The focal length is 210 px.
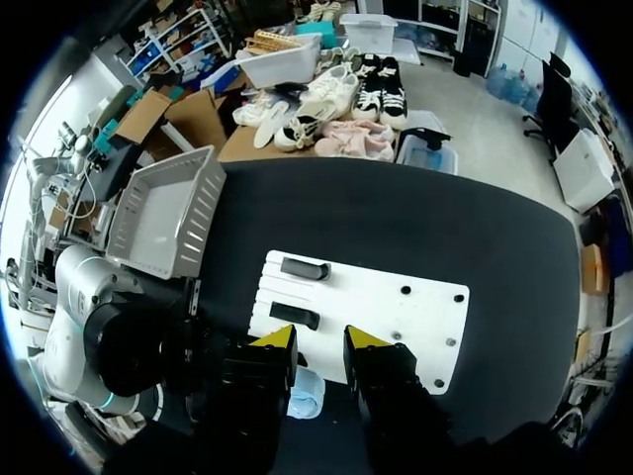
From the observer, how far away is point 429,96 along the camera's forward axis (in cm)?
133.6

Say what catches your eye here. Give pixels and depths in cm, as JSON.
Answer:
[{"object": "case", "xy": [308, 393], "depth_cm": 10.5}]

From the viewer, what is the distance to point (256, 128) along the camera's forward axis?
752mm

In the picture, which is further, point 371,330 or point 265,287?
point 265,287

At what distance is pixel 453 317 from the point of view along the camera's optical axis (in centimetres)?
23.2

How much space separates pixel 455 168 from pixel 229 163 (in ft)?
3.397

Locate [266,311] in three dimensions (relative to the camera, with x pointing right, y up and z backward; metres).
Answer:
(-0.078, -0.090, -0.282)

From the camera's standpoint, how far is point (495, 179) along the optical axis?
1027 millimetres

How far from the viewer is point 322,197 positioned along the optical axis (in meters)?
0.325

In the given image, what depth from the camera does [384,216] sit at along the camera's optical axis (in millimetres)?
298

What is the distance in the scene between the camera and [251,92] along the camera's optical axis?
1.332 meters

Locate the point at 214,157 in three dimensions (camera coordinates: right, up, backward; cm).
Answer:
(-19.6, 16.6, -32.1)

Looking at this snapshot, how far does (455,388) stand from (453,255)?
7.92 inches

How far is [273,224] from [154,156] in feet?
6.555

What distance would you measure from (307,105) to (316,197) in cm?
47.2

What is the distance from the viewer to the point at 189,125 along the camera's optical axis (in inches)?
42.18

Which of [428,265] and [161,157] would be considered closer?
[428,265]

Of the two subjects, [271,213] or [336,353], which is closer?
[336,353]
